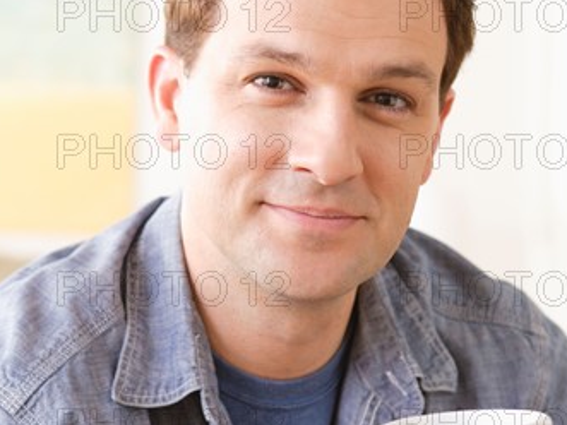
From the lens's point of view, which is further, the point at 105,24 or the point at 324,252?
the point at 105,24

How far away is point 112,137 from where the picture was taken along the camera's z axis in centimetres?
599

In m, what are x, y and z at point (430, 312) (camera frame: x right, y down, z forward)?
(0.18, 0.12, 1.47)

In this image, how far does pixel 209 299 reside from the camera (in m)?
1.35

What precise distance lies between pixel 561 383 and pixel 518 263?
4.20 metres

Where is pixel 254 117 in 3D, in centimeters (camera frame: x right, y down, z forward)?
(-3, -10, 123)

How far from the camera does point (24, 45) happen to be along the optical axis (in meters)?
5.95

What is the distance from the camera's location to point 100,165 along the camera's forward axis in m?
5.97

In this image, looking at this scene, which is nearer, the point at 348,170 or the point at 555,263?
the point at 348,170

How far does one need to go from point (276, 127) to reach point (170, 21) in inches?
10.9

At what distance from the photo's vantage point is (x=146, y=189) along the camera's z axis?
6036 mm

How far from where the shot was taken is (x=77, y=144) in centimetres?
595

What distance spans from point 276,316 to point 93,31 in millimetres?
4876

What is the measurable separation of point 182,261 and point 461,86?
14.9ft

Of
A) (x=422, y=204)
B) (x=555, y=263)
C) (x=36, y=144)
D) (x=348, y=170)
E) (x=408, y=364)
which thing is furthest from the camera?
(x=36, y=144)

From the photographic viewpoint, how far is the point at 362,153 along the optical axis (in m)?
1.21

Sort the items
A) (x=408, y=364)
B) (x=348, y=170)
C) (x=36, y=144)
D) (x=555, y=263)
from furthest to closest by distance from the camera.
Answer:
1. (x=36, y=144)
2. (x=555, y=263)
3. (x=408, y=364)
4. (x=348, y=170)

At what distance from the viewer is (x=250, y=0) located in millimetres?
1271

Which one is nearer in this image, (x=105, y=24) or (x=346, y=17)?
(x=346, y=17)

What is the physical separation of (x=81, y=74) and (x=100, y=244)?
471 cm

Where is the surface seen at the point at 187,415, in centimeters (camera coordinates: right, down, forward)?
(-10, 21, 126)

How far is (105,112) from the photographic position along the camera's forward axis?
6010mm

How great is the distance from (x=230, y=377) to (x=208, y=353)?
6cm
